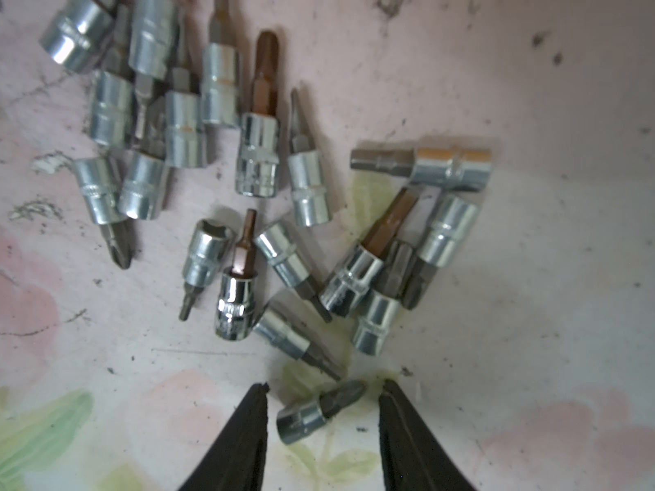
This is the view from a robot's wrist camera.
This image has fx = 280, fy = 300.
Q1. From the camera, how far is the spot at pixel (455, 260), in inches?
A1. 3.3 in from the camera.

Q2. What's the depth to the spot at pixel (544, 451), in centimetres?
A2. It's about 10.0 cm away.

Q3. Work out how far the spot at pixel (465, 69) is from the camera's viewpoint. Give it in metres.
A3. It's about 0.070 m away.

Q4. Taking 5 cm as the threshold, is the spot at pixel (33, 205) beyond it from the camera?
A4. yes

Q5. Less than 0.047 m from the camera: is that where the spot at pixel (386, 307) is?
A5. no

